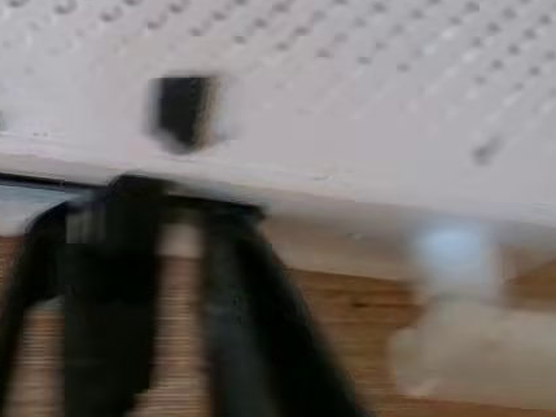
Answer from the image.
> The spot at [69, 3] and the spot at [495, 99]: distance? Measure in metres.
About 0.064 metres.
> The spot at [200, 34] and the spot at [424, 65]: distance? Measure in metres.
About 0.034 metres.
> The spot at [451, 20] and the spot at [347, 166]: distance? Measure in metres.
About 0.031 metres.
